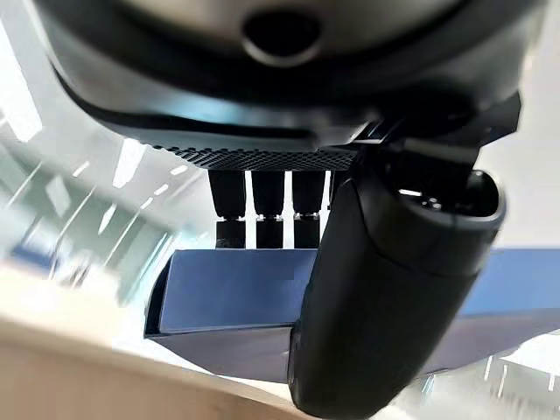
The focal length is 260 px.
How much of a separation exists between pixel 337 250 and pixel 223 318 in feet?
0.166

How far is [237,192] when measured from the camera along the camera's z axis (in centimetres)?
13.6

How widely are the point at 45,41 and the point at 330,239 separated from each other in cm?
6.8

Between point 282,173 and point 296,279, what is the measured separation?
54 mm

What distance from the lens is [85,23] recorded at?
1.59 inches

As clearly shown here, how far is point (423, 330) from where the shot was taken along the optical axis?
0.211 ft

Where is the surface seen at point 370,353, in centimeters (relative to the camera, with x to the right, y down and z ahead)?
(2.1, 3.5, 7.1)

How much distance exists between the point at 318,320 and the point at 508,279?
10.4cm

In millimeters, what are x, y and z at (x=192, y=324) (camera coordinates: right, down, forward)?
(-34, 35, 90)

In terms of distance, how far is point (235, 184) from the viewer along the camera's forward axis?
13.0 cm

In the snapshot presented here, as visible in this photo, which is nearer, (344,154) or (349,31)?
(349,31)

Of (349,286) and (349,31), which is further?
(349,286)

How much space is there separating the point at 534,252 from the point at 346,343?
0.126 meters

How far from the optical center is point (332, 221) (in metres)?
0.068

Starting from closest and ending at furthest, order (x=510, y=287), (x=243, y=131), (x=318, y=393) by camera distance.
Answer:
(x=243, y=131) < (x=318, y=393) < (x=510, y=287)

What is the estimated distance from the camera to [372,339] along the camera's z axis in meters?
0.068

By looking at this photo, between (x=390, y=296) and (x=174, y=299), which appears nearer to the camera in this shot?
(x=390, y=296)

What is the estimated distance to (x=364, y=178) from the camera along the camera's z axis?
0.056m

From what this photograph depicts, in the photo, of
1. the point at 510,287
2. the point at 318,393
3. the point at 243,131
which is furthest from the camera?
the point at 510,287

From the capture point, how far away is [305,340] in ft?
0.265

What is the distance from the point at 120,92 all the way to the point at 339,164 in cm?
6.2

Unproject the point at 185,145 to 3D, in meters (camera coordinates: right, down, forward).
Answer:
(-0.029, -0.021, 0.073)

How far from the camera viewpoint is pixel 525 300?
120mm
